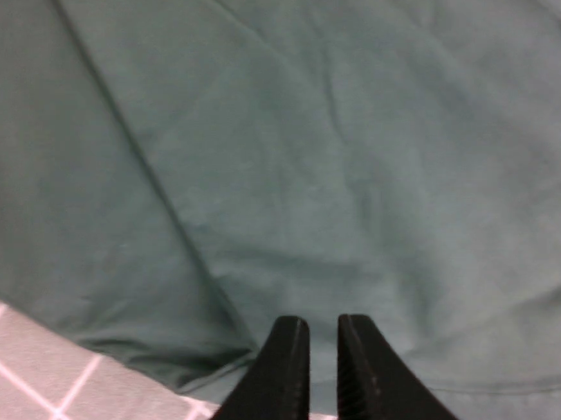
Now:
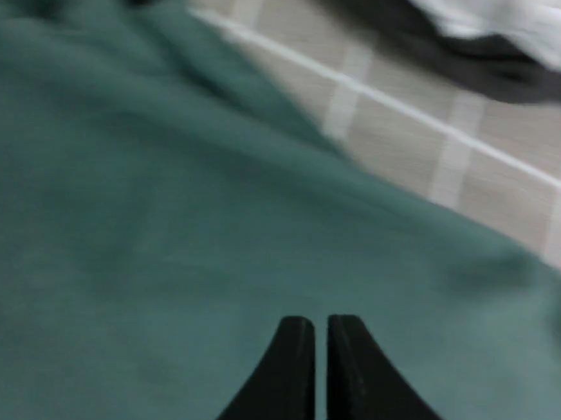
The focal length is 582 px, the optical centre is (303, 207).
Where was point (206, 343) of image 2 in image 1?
out of view
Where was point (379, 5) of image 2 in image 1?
out of view
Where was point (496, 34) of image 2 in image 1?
out of view
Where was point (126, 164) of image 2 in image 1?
out of view
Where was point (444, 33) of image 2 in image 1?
out of view
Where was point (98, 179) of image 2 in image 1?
out of view
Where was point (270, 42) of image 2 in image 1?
out of view
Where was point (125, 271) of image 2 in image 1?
out of view
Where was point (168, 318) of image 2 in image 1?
out of view
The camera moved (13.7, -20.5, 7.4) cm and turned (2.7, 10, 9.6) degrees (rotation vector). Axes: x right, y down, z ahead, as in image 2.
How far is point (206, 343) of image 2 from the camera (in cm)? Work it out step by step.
Same point in image 1: out of view, so can't triangulate
Estimated depth ≈ 18.8 cm
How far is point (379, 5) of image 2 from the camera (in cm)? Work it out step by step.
Same point in image 1: out of view, so can't triangulate
Estimated depth ≈ 22.6 cm
